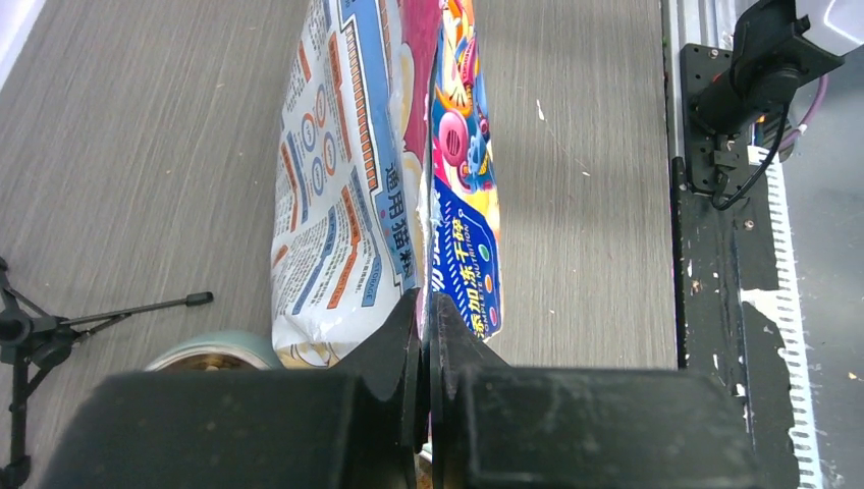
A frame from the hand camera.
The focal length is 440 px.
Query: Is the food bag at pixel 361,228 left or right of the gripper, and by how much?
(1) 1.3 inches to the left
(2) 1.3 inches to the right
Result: (1) 1.3 inches to the left
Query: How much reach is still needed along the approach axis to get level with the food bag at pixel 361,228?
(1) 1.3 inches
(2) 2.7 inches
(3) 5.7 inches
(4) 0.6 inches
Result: (2) 2.7 inches
